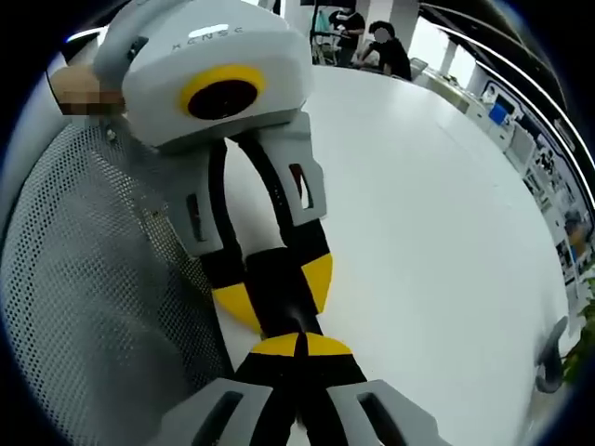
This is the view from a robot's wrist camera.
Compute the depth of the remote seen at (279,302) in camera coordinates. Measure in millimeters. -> approx. 128 millimeters
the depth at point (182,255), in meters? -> approx. 0.15 meters
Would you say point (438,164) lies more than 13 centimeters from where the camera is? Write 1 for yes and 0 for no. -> 1
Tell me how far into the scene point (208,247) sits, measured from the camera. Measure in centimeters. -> approx. 10 centimeters
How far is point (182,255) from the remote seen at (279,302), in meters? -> approx. 0.10 meters
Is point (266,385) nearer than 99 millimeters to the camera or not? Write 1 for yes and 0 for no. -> 1
